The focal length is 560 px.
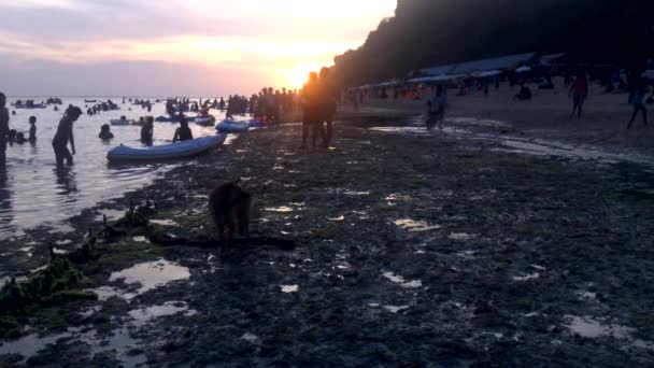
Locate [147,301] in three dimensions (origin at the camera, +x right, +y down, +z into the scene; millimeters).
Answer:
(-1584, 1041, 4973)

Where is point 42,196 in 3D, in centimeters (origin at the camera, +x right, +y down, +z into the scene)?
(-586, 25, 1158)

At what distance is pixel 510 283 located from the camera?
510 centimetres

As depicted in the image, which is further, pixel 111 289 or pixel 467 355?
pixel 111 289

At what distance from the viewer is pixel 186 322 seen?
14.7ft

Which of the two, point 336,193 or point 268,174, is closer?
point 336,193

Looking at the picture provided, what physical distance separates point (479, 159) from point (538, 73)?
42748mm

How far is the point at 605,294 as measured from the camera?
15.7 feet

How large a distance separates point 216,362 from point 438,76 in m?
59.0

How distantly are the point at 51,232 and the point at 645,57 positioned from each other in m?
53.3

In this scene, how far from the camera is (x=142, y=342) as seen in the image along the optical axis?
4125mm

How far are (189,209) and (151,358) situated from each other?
5.22m

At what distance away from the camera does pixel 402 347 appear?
3928mm

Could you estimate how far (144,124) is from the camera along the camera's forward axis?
23.5 meters

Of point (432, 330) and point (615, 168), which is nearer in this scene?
point (432, 330)

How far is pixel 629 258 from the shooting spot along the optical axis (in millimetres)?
5684

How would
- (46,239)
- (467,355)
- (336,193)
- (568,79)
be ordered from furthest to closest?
1. (568,79)
2. (336,193)
3. (46,239)
4. (467,355)

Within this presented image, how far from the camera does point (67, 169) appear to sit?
1593 centimetres

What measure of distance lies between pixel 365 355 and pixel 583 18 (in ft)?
211

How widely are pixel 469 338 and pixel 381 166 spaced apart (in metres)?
9.07

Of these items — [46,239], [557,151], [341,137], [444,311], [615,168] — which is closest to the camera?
[444,311]

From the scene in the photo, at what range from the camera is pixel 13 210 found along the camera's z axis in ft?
33.1

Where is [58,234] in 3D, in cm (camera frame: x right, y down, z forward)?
(-374, 70, 784)
